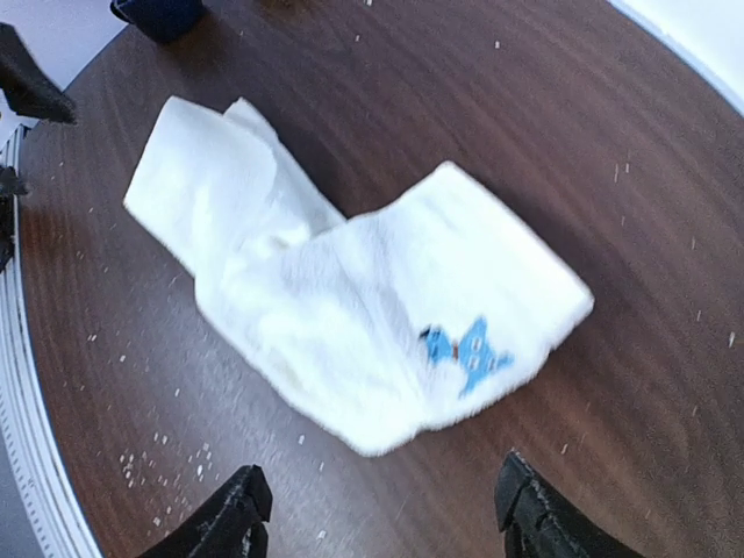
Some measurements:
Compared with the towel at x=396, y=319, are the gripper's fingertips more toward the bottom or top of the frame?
bottom
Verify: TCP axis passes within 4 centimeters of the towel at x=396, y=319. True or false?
true
